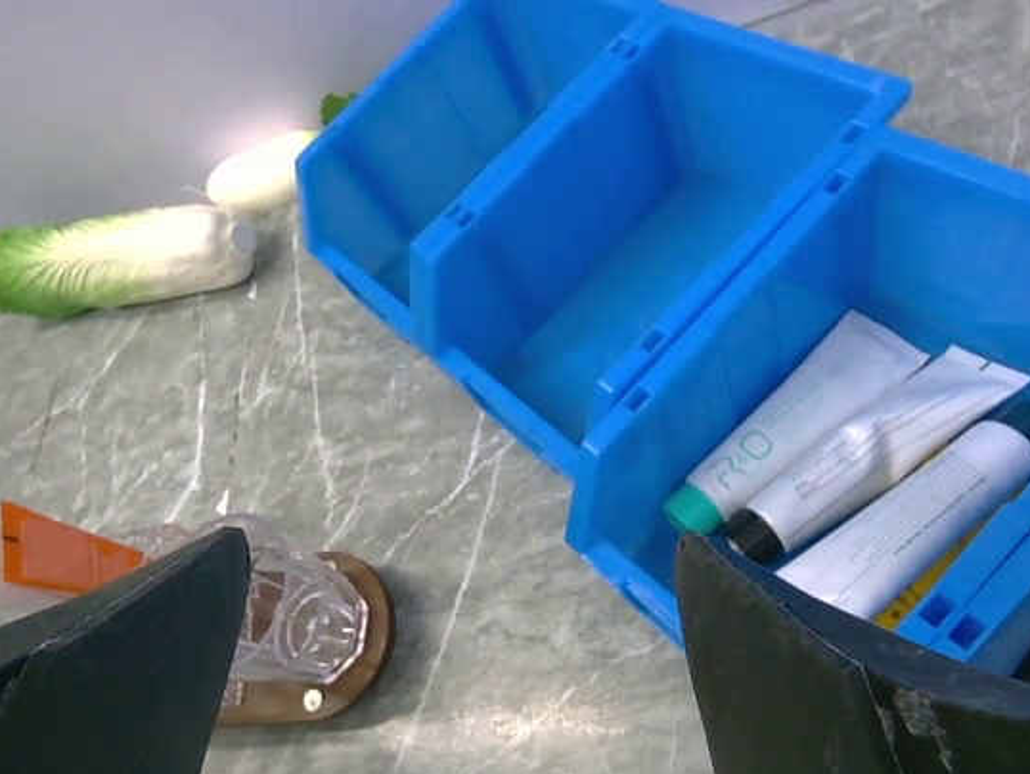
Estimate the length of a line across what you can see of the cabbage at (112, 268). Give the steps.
Real size ~ 7.9 cm
Edge pixels: (106, 217), (118, 308)
Size in the image = sqrt((118 - 106)**2 + (308 - 217)**2) = 92 px
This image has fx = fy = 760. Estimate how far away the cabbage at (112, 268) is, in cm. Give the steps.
Distance = focal length * real size / size in the image = 760 * 7.9 / 92 = 65.3 cm
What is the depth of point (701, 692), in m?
0.132
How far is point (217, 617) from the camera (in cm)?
13.2
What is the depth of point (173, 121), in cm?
64.6
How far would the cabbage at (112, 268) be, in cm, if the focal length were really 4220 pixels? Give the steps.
Distance = focal length * real size / size in the image = 4220 * 7.9 / 92 = 362.4 cm
